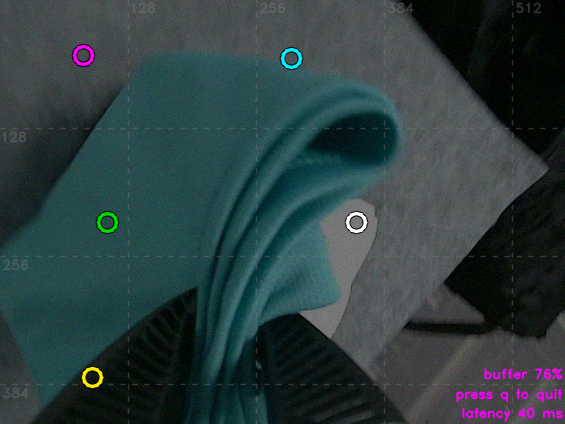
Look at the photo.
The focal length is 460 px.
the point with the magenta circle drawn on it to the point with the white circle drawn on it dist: 8.1 inches
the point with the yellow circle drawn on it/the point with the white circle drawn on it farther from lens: The point with the white circle drawn on it
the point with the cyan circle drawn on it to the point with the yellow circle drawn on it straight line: 11.3 inches
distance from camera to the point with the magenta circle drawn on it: 11.8 inches
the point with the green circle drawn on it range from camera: 7.6 inches
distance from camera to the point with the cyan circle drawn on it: 13.2 inches
